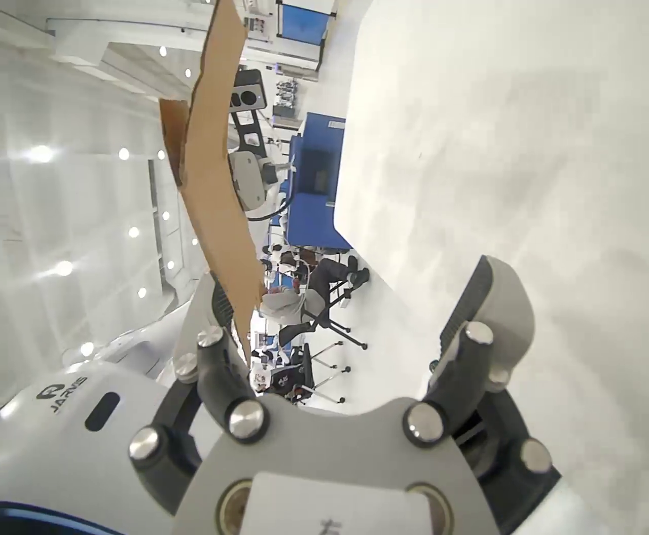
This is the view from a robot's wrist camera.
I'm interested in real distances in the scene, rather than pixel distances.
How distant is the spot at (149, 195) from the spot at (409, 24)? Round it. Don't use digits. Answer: six hundred thirty-one centimetres
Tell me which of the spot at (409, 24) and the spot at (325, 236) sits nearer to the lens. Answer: the spot at (409, 24)
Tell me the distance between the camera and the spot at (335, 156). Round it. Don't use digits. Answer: one hundred thirty-five centimetres
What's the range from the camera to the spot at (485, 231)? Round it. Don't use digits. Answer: twenty-three centimetres
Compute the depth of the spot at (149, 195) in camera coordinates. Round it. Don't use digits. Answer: five hundred eight centimetres
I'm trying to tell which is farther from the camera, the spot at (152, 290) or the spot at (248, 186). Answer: the spot at (152, 290)
